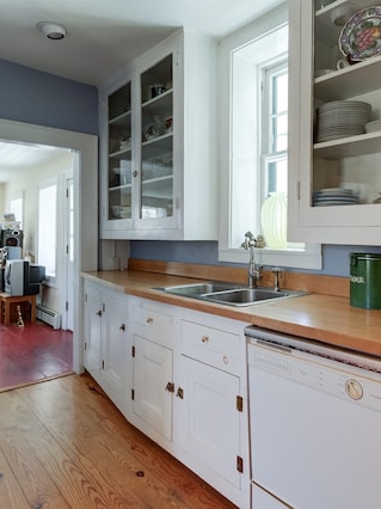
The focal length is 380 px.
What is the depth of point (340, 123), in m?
1.621
